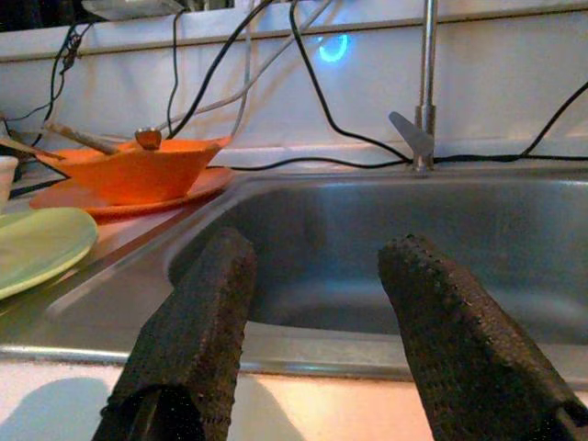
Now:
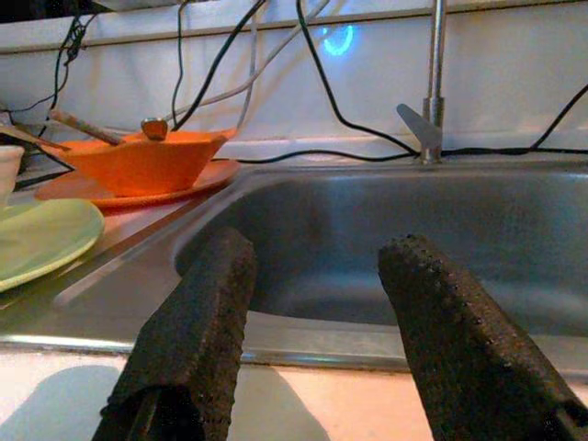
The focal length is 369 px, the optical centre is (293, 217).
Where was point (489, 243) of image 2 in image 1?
[482, 249]
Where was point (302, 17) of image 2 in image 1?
[295, 27]
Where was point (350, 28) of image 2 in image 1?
[344, 37]
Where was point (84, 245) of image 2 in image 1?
[78, 254]
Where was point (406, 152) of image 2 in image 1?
[399, 159]
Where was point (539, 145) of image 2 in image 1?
[530, 152]
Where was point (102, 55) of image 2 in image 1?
[97, 64]
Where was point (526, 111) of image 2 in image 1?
[517, 119]
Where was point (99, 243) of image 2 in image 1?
[93, 251]
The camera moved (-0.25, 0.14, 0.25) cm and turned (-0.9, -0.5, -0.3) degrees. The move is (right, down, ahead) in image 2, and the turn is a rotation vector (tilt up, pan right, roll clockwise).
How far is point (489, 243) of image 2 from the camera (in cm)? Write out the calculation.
Match in image 1: (482, 249)
Lens distortion: small
Corrected for the turn = (482, 249) rotated by (0.9, 0.5, 0.3) degrees = (486, 244)
Shift in x = 486 − 489 = -3 px, too small to triangulate
Depth by eye ≈ 46.8 cm
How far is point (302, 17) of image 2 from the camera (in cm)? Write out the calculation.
Match in image 1: (295, 27)
Lens distortion: small
Corrected for the turn = (295, 27) rotated by (0.9, 0.5, 0.3) degrees = (299, 20)
Shift in x = 299 − 302 = -3 px, too small to triangulate
Depth by eye ≈ 44.1 cm
